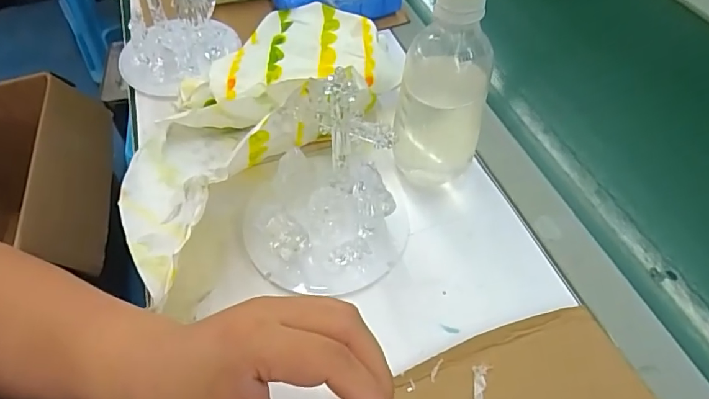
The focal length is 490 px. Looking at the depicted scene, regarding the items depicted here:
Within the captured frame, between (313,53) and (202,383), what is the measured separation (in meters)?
0.324

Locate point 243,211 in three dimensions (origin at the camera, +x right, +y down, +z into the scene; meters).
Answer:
(-0.091, 0.009, 0.400)

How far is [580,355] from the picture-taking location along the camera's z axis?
1.107 ft

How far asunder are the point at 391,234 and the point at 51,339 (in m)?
0.237

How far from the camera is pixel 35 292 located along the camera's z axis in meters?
0.290

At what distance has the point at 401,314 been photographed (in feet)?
1.176

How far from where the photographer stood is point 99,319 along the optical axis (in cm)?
27.8

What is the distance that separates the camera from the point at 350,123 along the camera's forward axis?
0.346 meters

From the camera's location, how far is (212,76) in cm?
45.4

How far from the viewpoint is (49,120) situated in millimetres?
1089

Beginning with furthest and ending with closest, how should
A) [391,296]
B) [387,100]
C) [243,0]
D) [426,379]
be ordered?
[243,0], [387,100], [391,296], [426,379]

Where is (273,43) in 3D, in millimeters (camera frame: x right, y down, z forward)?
(-79, -152, 472)

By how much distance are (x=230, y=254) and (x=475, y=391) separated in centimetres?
20.0

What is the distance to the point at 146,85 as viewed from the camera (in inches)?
19.67

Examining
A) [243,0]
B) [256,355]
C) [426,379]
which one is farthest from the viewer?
[243,0]

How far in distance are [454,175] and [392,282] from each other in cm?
11.1

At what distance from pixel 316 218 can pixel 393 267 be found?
0.227 ft

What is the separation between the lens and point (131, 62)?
517 millimetres

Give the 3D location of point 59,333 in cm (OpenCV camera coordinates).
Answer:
(-16.6, 7.6, 27.4)

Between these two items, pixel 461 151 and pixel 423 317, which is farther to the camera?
pixel 461 151

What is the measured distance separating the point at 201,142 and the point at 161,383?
0.866 feet

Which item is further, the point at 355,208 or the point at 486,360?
the point at 355,208

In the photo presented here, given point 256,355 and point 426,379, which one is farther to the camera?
point 426,379
